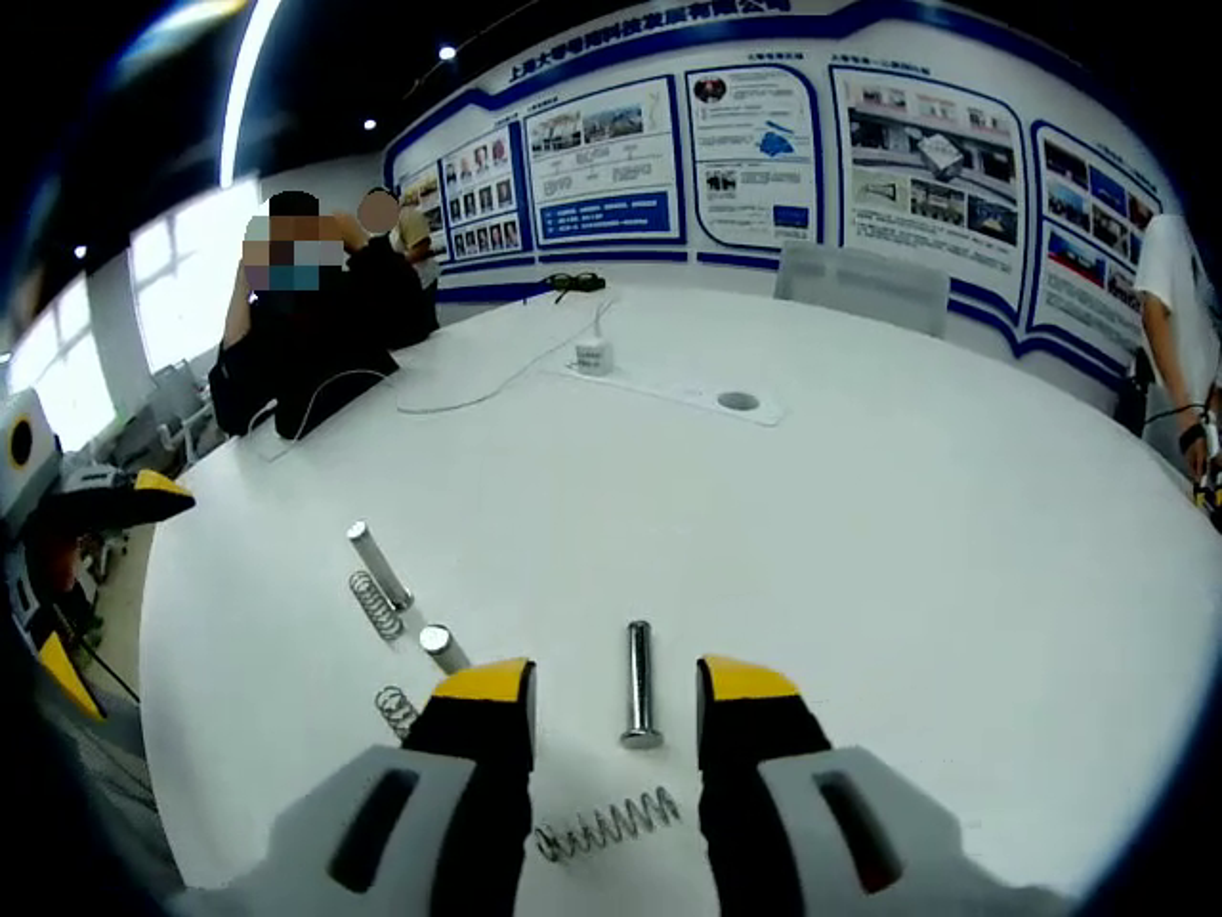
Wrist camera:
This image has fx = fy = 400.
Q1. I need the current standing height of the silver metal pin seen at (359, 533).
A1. Its top is 57 millimeters up.

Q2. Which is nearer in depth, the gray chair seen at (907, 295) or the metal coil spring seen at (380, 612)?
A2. The metal coil spring, I think.

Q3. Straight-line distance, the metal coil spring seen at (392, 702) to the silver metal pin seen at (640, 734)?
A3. Best guess: 118 millimeters.

